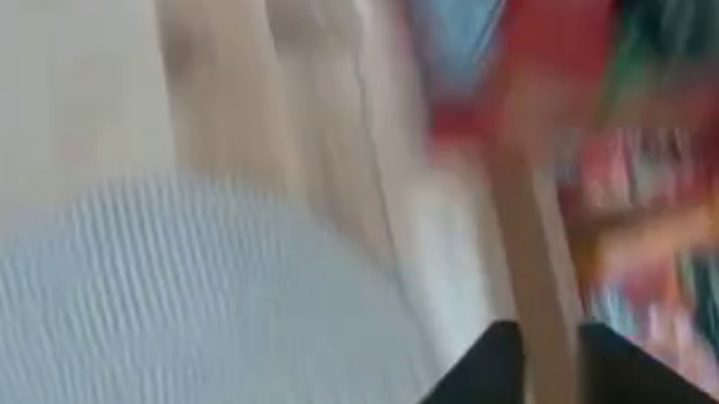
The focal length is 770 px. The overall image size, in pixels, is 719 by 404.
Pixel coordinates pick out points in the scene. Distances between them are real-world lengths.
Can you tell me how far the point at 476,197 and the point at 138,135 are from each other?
134 mm

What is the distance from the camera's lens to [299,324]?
0.288 m

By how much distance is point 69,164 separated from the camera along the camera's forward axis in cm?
30.5

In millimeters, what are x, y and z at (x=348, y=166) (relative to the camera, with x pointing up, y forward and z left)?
(14, 315, 3)

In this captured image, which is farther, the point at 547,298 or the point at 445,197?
the point at 445,197

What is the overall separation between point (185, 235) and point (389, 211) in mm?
77

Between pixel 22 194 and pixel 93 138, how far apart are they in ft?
0.105

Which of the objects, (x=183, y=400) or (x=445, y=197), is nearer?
(x=183, y=400)

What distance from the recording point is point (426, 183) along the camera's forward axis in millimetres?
316

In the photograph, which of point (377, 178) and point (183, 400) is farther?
point (377, 178)

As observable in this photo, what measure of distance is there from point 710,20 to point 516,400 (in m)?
0.076

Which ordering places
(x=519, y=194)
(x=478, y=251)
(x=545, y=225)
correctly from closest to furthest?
(x=545, y=225) → (x=519, y=194) → (x=478, y=251)

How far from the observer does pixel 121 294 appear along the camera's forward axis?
0.287 m

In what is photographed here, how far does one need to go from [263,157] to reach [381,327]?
8.2 cm

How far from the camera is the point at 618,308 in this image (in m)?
0.264

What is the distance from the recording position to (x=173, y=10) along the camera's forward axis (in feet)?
1.073

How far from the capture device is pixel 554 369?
0.904 feet

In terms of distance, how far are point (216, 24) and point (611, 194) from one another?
17.4 centimetres

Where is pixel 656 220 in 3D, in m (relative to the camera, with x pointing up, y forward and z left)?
(-0.007, 0.265, -0.107)

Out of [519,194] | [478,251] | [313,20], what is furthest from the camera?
[313,20]

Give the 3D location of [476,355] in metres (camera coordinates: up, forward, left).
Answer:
(-0.018, 0.090, -0.014)

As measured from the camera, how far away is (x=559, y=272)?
0.262m

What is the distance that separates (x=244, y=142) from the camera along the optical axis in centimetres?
31.4
